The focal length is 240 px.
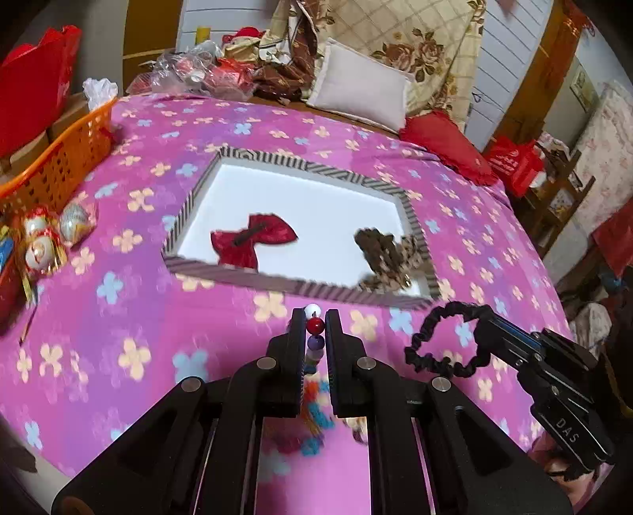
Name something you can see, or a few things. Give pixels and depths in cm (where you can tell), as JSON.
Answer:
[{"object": "red bow", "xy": [253, 240], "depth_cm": 28.2}, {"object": "multicoloured bead bracelet", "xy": [315, 325]}, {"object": "striped box", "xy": [300, 287], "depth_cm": 25.0}, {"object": "orange basket", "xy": [59, 166]}]

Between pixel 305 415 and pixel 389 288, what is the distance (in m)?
0.169

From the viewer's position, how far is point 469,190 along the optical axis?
2.101ft

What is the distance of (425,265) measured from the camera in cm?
31.6

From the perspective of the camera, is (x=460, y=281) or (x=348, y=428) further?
(x=460, y=281)

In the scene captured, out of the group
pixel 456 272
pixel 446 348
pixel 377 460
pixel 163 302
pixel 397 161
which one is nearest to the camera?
pixel 377 460

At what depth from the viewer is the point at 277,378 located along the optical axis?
0.074 metres

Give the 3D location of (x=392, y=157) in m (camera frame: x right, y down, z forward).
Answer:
(0.201, -0.258, 0.561)

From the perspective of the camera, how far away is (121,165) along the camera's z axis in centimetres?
32.5

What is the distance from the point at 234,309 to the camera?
0.241 meters

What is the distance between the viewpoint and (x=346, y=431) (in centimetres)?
19.1

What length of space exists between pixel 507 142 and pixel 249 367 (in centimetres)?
164.7

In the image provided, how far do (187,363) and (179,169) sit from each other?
12.41 inches

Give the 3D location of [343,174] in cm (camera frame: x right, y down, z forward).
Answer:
(5.1, -14.4, 39.4)

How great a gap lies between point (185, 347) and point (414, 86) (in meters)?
1.251

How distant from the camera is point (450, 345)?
27.9cm

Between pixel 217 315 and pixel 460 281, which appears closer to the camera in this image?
pixel 217 315

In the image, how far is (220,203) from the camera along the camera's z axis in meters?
0.321
